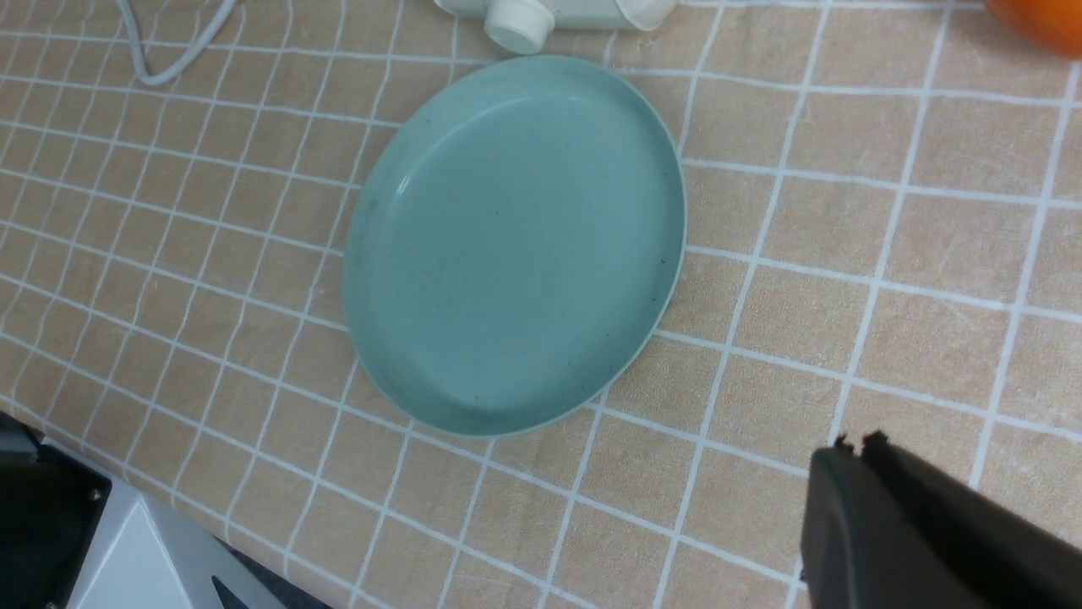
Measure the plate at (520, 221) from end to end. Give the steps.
Physical size: about 18.8 cm
Opposite edges: (426, 424), (603, 69)
Size in pixels = sqrt((603 - 426)^2 + (424 - 69)^2) = 397 px
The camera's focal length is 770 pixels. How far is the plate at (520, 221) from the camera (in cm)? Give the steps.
Distance = focal length * physical size / size in pixels = 770 * 18.8 / 397 = 36.5 cm
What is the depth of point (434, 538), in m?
0.366
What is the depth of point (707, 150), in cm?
34.7
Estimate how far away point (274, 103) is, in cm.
49.2
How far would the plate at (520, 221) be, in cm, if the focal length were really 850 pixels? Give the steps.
Distance = focal length * physical size / size in pixels = 850 * 18.8 / 397 = 40.3 cm
